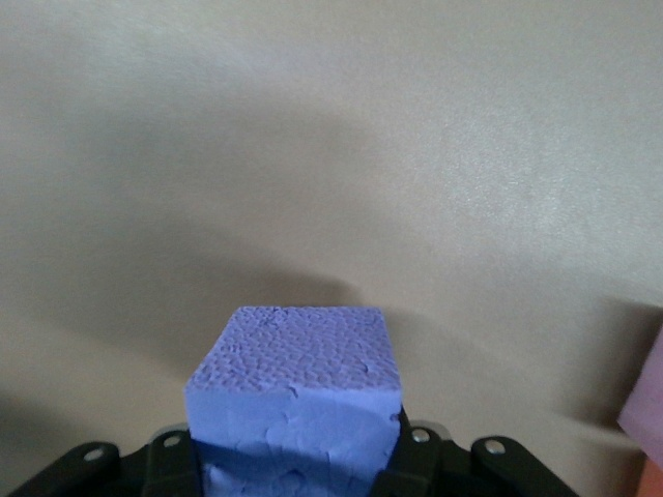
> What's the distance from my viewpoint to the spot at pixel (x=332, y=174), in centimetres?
about 17.7 cm
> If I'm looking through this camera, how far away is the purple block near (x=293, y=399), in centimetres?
about 10.2 cm
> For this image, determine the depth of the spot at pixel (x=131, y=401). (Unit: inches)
about 8.3 in
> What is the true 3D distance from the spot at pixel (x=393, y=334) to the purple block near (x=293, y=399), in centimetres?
about 10.0 cm
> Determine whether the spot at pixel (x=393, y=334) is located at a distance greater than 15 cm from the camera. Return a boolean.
true
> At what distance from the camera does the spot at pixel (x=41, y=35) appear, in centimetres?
about 17.0 cm
